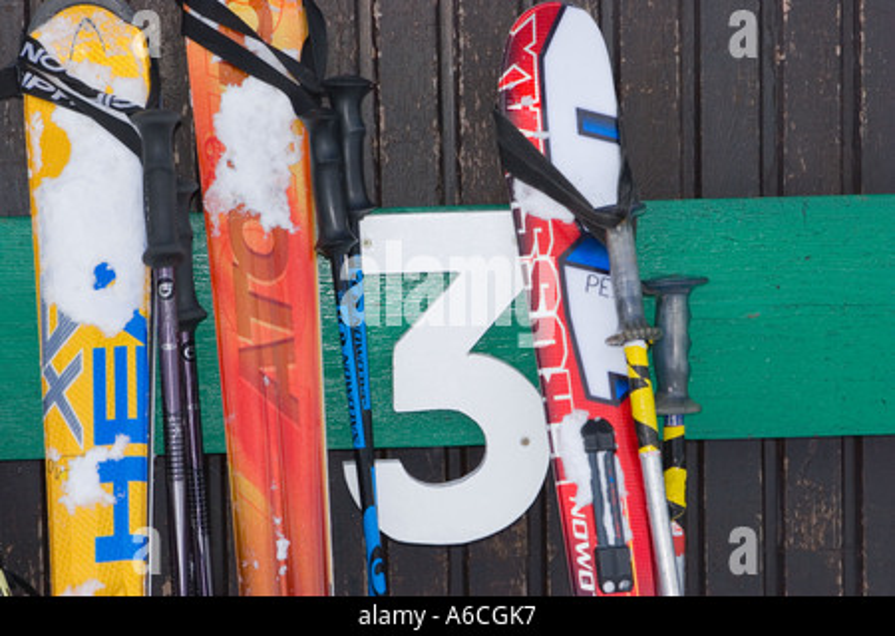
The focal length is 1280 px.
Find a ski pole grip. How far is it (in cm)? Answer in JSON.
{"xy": [160, 185], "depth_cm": 104.7}
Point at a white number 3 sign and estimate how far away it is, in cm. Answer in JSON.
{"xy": [456, 374], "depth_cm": 122.8}
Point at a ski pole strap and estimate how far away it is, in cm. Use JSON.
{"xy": [559, 183], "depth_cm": 112.4}
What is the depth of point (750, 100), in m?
1.269
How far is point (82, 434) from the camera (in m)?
1.091
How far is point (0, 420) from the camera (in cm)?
121.6
